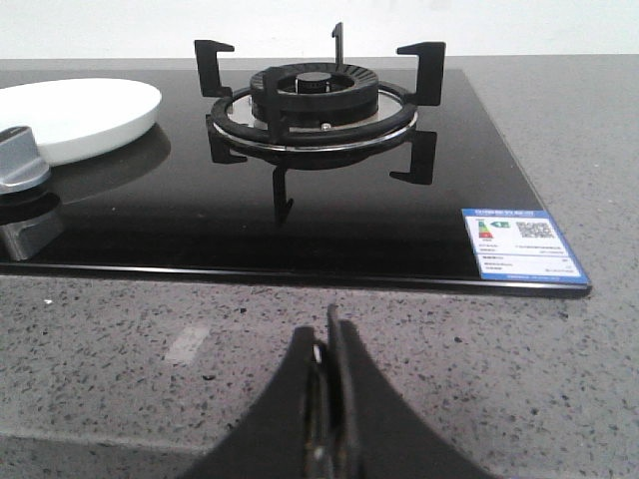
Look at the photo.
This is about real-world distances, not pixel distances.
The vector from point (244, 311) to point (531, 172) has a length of 22.8 cm.
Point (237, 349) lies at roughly 19.9 cm from the camera.
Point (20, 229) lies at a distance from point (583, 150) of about 37.9 cm.
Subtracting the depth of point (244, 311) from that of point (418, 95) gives 18.7 cm.
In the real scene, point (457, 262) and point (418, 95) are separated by 21.3 cm, point to point.
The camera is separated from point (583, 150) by 36.8 cm.
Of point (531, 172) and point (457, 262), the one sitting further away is point (531, 172).
